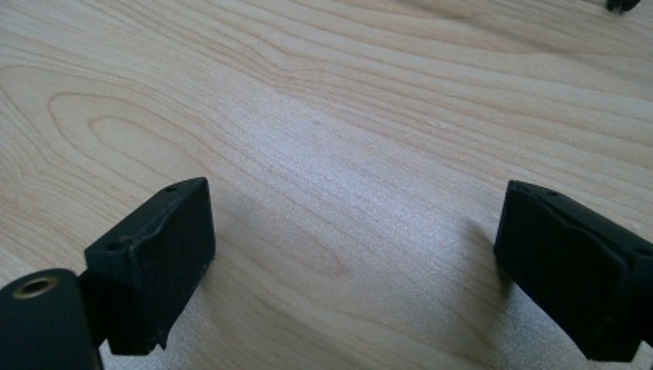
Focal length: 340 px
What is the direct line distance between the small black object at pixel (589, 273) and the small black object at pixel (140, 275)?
9.1cm.

